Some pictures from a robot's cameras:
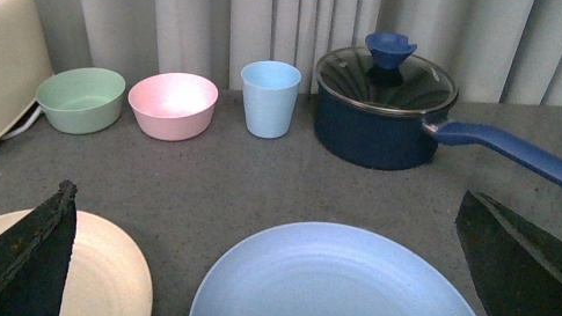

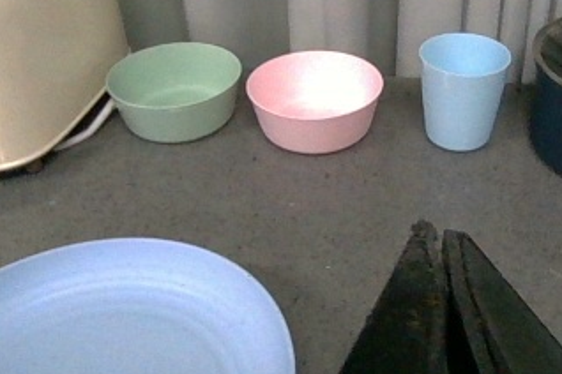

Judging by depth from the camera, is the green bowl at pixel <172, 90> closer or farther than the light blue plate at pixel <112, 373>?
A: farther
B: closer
A
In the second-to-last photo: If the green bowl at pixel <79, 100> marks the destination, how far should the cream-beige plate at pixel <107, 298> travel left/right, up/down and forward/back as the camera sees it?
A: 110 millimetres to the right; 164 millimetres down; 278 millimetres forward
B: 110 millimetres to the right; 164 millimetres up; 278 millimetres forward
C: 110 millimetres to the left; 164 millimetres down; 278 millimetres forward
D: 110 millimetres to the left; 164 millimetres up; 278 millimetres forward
D
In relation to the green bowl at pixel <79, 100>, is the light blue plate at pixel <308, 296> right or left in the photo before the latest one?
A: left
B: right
B
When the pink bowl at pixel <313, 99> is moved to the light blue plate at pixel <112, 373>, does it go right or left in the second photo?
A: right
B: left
B
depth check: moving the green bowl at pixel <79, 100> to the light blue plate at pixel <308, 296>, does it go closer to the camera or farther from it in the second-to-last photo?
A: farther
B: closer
B
